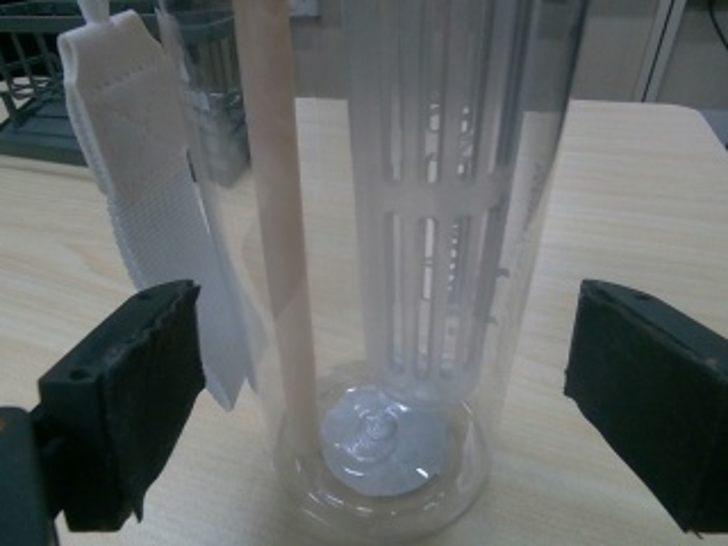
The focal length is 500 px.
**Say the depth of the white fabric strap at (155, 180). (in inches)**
4.4 inches

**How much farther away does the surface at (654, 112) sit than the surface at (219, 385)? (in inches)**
11.6 inches

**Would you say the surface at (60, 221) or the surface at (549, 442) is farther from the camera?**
the surface at (60, 221)

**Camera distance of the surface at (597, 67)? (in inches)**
55.7 inches

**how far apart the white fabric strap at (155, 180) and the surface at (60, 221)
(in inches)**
9.3 inches

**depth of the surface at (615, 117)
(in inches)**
16.7 inches

